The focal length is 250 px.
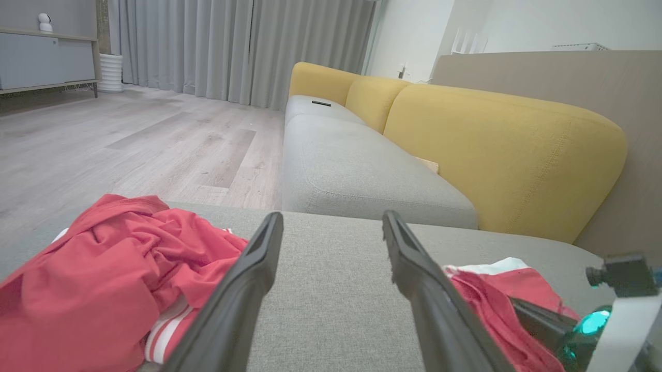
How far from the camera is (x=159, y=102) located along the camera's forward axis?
8.263 ft

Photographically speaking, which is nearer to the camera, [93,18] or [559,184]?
[559,184]

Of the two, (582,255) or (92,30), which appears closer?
(582,255)

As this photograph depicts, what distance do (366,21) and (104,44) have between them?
9.629 ft

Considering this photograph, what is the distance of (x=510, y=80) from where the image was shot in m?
1.147

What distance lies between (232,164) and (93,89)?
1858mm

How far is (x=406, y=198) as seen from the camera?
699mm

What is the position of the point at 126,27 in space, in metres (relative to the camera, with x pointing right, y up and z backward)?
(-2.384, 1.983, -2.804)

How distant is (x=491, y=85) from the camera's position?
49.47 inches

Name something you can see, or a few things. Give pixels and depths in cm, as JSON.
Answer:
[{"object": "wooden floor", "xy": [129, 139], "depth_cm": 150.9}, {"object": "grey seat", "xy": [351, 170], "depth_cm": 73.4}, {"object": "crumpled garment", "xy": [104, 269], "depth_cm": 16.6}, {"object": "folded garment", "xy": [496, 294], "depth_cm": 24.7}]

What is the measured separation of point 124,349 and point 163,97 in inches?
130.65

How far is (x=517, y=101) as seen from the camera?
2.621ft

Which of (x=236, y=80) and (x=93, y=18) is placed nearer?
(x=93, y=18)

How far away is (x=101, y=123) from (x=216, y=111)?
1.163 metres

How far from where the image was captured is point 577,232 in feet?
2.502

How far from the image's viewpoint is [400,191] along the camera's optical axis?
707 mm

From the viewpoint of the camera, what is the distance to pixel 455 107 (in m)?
1.024

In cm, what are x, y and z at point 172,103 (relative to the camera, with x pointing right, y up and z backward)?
(-166.4, 99.6, -262.0)
